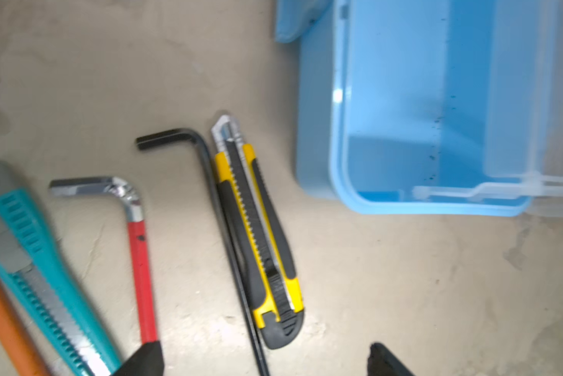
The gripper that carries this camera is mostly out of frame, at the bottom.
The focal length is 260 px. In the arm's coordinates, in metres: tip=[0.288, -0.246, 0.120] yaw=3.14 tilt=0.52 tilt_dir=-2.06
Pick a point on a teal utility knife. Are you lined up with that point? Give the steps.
Teal utility knife: at (10, 234)
Spot straight below the gripper: (224, 282)
Offset right in the picture ≈ -0.126 m
Offset up in the picture ≈ 0.038 m
Picture right, in the arm's axes = (cos(yaw), sin(yaw)) = (cos(3.14), sin(3.14)) = (-1.000, 0.002)
Picture up, in the arm's axes = (-sin(yaw), cos(yaw)) = (-0.002, -1.000)
Move = offset right × picture right + offset up × picture up = -0.126 × (-1.000, 0.002) + 0.038 × (-0.002, -1.000) = (0.126, -0.038) m
Goal = tip + move = (0.288, -0.246) + (0.126, -0.038) = (0.414, -0.284) m
Length of the move = √(0.126² + (-0.038)²) = 0.132 m
Lined up (within 0.02 m)? 0.132 ≥ 0.02, so no
